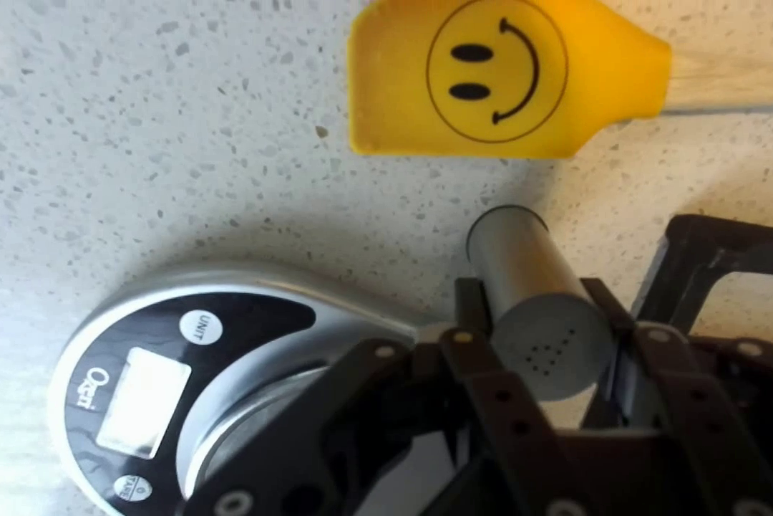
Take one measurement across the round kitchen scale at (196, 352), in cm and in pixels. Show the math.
True size ≈ 13.7 cm
Edge pixels: (63, 461), (321, 278)
Size in the image = √((321 − 63)² + (461 − 278)²) = 316 px
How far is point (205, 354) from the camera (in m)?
0.20
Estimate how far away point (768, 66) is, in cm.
19.5
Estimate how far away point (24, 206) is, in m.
0.19
